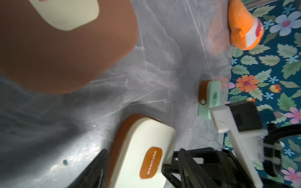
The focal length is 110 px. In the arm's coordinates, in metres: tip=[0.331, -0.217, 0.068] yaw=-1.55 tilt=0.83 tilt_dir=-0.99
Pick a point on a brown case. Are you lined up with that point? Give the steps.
Brown case: pixel (57, 56)
Spot straight below the gripper: (127, 142)
Gap right in the picture ~ -0.056 m
Gap up in the picture ~ 0.076 m
Picture right, in the arm's axes = (cos(yaw), sin(yaw)) = (cos(-1.55), sin(-1.55)) = (0.021, -1.000)
Picture up, in the arm's axes = (-sin(yaw), cos(yaw)) = (1.000, 0.021)
Move = gap right * picture right + gap up * picture up = -0.056 * (0.021, -1.000) + 0.076 * (1.000, 0.021) = (0.075, 0.058) m
Target = tip + move = (0.331, -0.217) + (0.075, 0.058) = (0.406, -0.159) m
Distance to move = sqrt(0.075**2 + 0.058**2) = 0.095 m
Lined up (within 0.02 m)? 0.095 >= 0.02, so no
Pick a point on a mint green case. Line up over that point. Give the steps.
Mint green case: pixel (209, 97)
Spot straight below the gripper: (127, 142)
Gap right in the picture ~ 0.267 m
Gap up in the picture ~ 0.029 m
Picture right, in the arm's axes = (cos(yaw), sin(yaw)) = (cos(-1.55), sin(-1.55)) = (0.021, -1.000)
Picture up, in the arm's axes = (-sin(yaw), cos(yaw)) = (1.000, 0.021)
Move = gap right * picture right + gap up * picture up = 0.267 * (0.021, -1.000) + 0.029 * (1.000, 0.021) = (0.035, -0.266) m
Target = tip + move = (0.331, -0.217) + (0.035, -0.266) = (0.366, -0.483) m
Distance to move = sqrt(0.035**2 + (-0.266)**2) = 0.268 m
Lined up already (within 0.02 m)? 0.268 >= 0.02, so no
